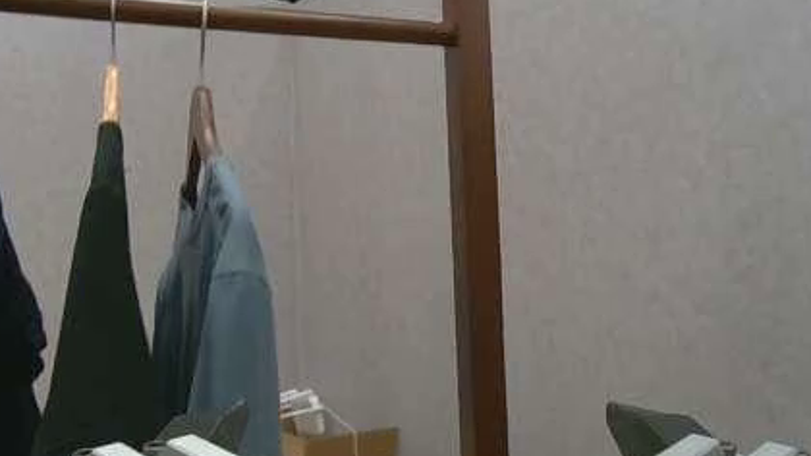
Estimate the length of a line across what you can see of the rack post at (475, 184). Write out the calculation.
Real size: about 4.6 cm
Edge pixels: (451, 186), (498, 184)
Apparent size = sqrt((498 - 451)^2 + (186 - 184)^2) = 47 px
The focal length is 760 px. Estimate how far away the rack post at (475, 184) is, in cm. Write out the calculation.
Distance = focal length * real size / apparent size = 760 * 4.6 / 47 = 74.4 cm
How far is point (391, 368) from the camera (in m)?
2.199
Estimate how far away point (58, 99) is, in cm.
221.8
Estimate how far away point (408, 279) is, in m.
2.152
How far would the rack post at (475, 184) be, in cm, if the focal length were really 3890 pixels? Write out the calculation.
Distance = focal length * real size / apparent size = 3890 * 4.6 / 47 = 380.7 cm
